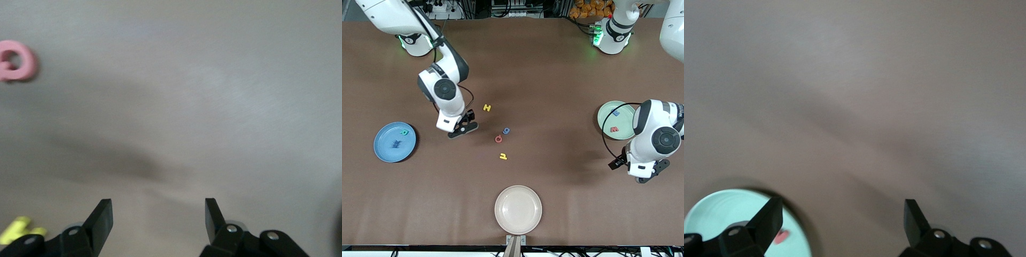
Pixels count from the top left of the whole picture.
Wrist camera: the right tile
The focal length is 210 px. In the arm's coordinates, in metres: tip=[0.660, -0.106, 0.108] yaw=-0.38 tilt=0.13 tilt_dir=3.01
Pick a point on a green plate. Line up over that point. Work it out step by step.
Green plate: at (716, 214)
Spot straight below the gripper: (859, 167)
Error right in the image ≈ -0.221 m
Error up in the image ≈ -0.080 m
Image right, in the arm's axes = (cos(yaw), sin(yaw)) = (cos(-0.38), sin(-0.38)) = (0.929, -0.371)
Image up, in the arm's axes = (-sin(yaw), cos(yaw)) = (0.371, 0.929)
Move = error right * image right + error up * image up = -0.221 * (0.929, -0.371) + (-0.080) * (0.371, 0.929) = (-0.235, 0.008) m
Goal = tip + move = (0.660, -0.106) + (-0.235, 0.008) = (0.425, -0.098) m
Length of the move = sqrt((-0.235)^2 + 0.008^2) = 0.235 m
Already lined up (within 0.02 m)? 0.235 >= 0.02, so no
